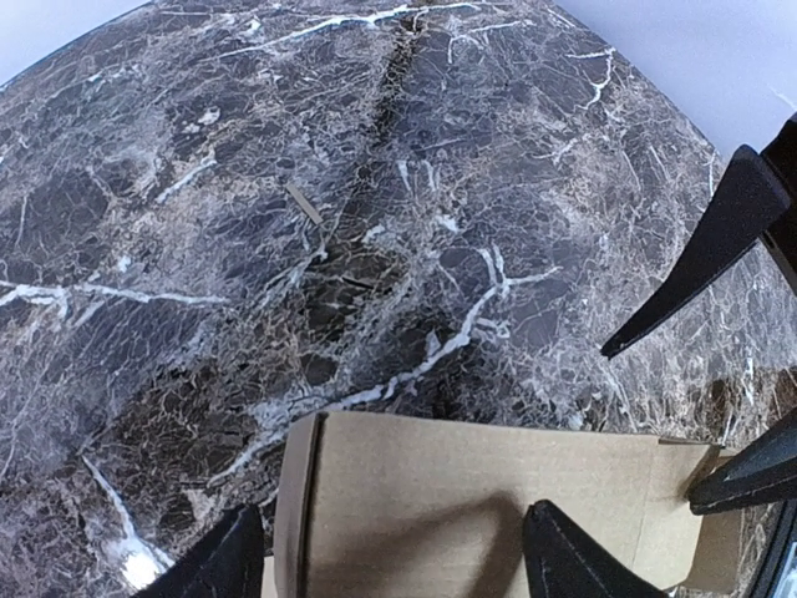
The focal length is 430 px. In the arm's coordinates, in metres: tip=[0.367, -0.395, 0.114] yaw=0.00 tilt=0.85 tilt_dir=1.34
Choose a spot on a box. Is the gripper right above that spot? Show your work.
Box: at (400, 507)
Where the gripper would land: (398, 527)
Offset right in the picture ≈ -0.002 m
Offset up in the picture ≈ 0.005 m
Picture right, in the arm's axes = (cos(yaw), sin(yaw)) = (cos(0.00), sin(0.00)) = (1.000, 0.000)
Picture up, in the arm's axes = (-sin(yaw), cos(yaw)) = (0.000, 1.000)
Move = offset right * picture right + offset up * picture up = -0.002 * (1.000, 0.000) + 0.005 * (0.000, 1.000) = (-0.002, 0.005) m
Target = tip + move = (0.367, -0.395) + (-0.002, 0.005) = (0.365, -0.390) m
Length of the move = sqrt((-0.002)^2 + 0.005^2) = 0.005 m
Lined up (within 0.02 m)? 0.005 < 0.02, so yes
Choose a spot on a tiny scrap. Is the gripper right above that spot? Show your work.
Tiny scrap: at (292, 187)
Where the gripper would land: (398, 527)
Offset right in the picture ≈ -0.034 m
Offset up in the picture ≈ 0.162 m
Picture right, in the arm's axes = (cos(yaw), sin(yaw)) = (cos(0.00), sin(0.00)) = (1.000, 0.000)
Picture up, in the arm's axes = (-sin(yaw), cos(yaw)) = (0.000, 1.000)
Move = offset right * picture right + offset up * picture up = -0.034 * (1.000, 0.000) + 0.162 * (0.000, 1.000) = (-0.034, 0.162) m
Target = tip + move = (0.367, -0.395) + (-0.034, 0.162) = (0.333, -0.233) m
Length of the move = sqrt((-0.034)^2 + 0.162^2) = 0.166 m
Lined up (within 0.02 m)? 0.166 >= 0.02, so no
